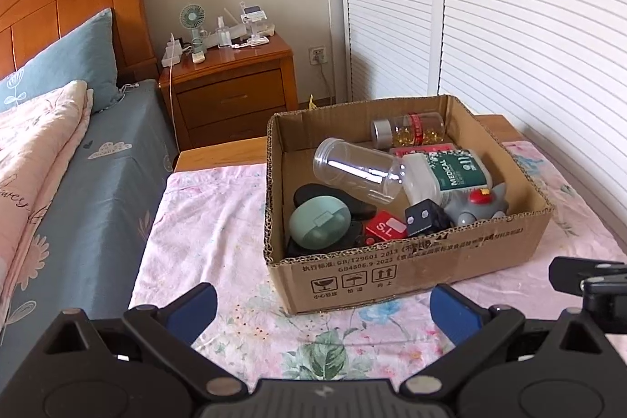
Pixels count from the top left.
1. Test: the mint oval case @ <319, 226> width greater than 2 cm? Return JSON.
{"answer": true}
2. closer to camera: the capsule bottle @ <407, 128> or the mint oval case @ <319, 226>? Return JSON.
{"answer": "mint oval case"}
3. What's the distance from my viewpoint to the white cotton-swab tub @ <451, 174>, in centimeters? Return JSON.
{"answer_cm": 32.2}
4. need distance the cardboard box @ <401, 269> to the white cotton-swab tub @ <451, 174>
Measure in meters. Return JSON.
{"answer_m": 0.120}
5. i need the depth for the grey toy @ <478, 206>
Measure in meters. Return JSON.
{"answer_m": 0.261}
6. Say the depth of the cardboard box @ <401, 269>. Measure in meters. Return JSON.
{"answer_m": 0.264}
